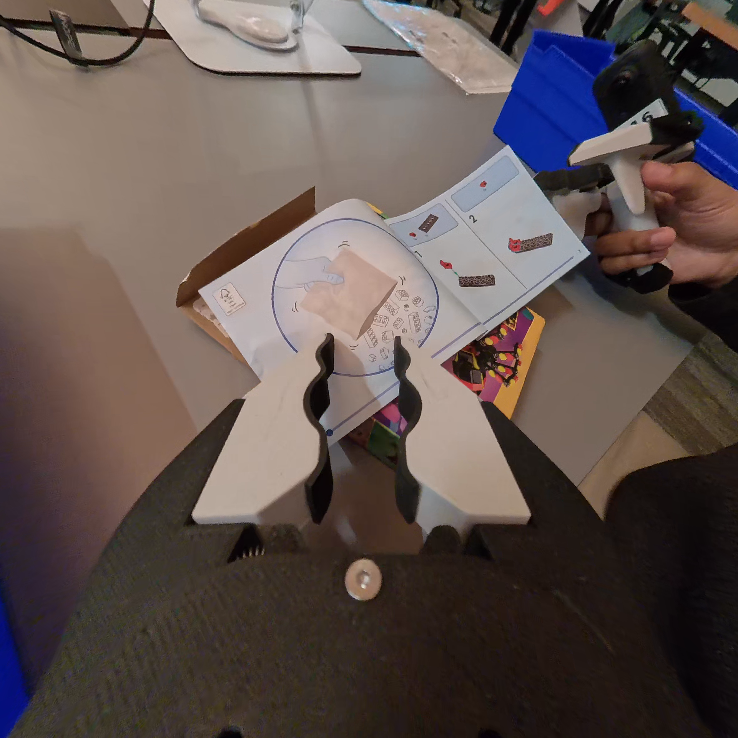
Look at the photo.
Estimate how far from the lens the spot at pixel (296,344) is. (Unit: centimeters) Looks like 15.6 centimeters.
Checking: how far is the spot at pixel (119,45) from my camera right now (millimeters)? Looks like 306 millimeters.
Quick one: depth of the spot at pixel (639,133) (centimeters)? Close to 21.1 centimeters.
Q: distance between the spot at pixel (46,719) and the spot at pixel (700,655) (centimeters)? My estimate is 28.6 centimeters.
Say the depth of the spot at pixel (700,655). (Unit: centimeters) It's 17.2 centimeters away.
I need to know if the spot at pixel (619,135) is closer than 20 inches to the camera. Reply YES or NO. YES
